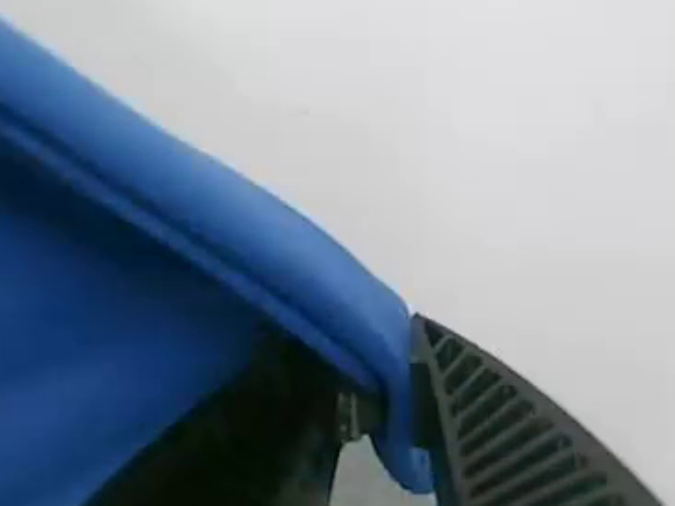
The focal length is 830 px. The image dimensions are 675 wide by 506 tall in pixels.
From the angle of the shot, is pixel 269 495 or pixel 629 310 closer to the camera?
pixel 269 495

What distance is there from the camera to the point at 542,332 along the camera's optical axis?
53.9cm

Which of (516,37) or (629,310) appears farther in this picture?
(629,310)

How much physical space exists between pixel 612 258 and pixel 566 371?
8.7cm

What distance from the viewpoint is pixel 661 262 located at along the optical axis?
0.495 m

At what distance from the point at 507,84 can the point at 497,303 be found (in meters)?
0.152

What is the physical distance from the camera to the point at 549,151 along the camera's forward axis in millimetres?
474

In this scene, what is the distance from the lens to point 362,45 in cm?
46.7

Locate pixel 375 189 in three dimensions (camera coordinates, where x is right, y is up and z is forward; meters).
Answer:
(0.023, 0.039, 0.516)

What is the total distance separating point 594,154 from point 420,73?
0.367 ft

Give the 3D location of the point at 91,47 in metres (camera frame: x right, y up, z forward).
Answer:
(-0.140, 0.119, 0.497)

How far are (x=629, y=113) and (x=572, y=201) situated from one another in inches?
2.52

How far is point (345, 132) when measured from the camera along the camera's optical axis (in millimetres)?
498

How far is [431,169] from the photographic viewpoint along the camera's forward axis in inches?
19.63

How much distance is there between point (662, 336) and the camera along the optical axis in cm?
51.9

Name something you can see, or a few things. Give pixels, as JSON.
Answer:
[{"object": "blue shirt", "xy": [41, 280]}]

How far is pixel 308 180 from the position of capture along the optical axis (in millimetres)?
523
